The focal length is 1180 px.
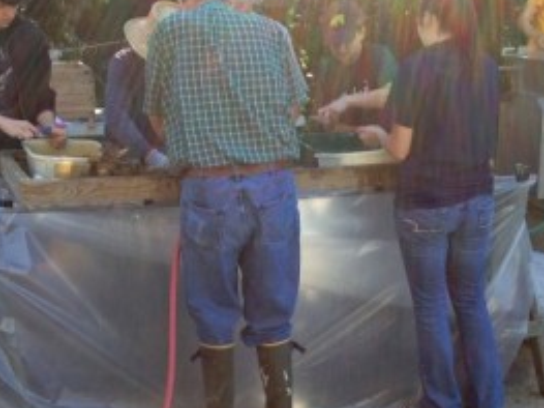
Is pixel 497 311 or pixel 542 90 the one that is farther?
pixel 542 90

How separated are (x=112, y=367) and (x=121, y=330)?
0.52ft

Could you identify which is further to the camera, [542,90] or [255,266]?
[542,90]

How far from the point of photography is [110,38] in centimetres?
989

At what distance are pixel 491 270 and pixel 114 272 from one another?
1.75 meters

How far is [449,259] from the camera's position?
4.91m

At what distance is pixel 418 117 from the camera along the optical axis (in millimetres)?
4711

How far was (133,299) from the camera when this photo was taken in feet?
15.4

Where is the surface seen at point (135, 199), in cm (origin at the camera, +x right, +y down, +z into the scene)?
(-53, -2, 456)

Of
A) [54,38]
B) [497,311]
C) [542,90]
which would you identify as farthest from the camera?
[54,38]

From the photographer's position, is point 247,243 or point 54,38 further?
point 54,38

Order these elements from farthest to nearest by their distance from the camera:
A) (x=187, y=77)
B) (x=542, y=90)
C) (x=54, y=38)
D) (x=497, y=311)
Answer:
1. (x=54, y=38)
2. (x=542, y=90)
3. (x=497, y=311)
4. (x=187, y=77)

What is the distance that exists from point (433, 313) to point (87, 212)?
1.47 meters

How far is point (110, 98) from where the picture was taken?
4878mm

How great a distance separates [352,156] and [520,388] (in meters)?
1.48

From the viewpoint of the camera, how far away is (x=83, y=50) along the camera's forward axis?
915cm

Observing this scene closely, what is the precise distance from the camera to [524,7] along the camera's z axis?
29.6ft

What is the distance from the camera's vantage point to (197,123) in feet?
14.2

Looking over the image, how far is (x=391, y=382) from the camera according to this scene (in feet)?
17.2

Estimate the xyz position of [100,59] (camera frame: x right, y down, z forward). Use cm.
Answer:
(-143, -120, 984)

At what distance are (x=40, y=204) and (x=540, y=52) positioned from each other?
4990 mm

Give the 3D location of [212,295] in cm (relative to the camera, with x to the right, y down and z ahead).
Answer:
(-23, 35, 450)

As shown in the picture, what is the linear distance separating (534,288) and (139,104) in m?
2.10
